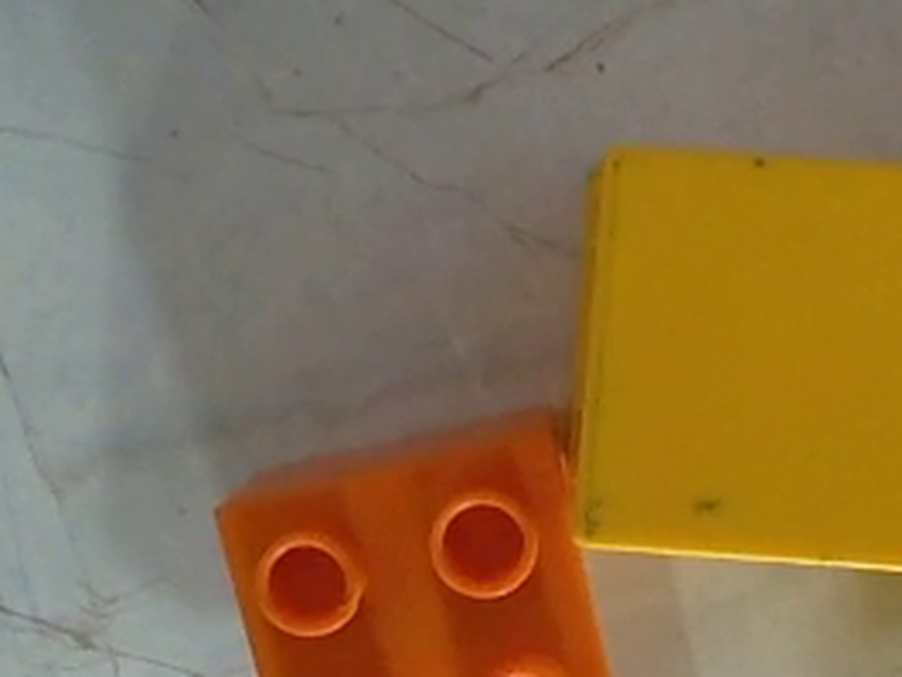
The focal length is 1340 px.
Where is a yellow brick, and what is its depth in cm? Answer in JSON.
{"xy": [832, 355], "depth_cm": 10.3}
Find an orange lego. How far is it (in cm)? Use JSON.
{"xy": [410, 576], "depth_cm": 12.1}
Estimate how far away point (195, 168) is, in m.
0.135
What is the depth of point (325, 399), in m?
0.138
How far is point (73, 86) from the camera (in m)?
0.134
